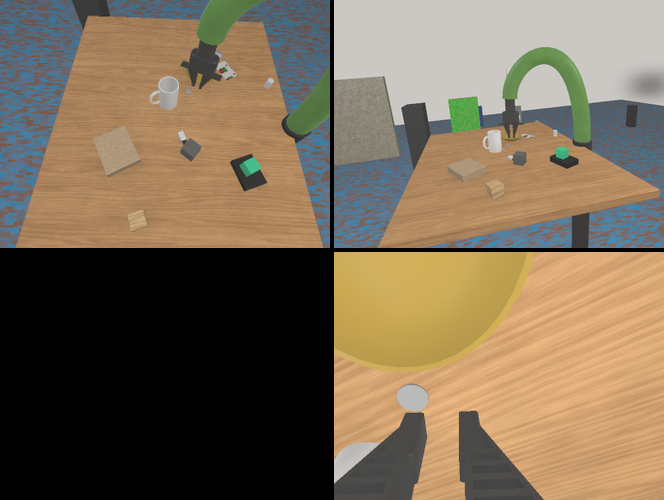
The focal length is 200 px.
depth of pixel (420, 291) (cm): 10.1
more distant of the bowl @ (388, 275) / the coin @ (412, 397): coin
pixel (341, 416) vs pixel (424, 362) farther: pixel (341, 416)
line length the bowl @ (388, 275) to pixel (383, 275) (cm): 0.2
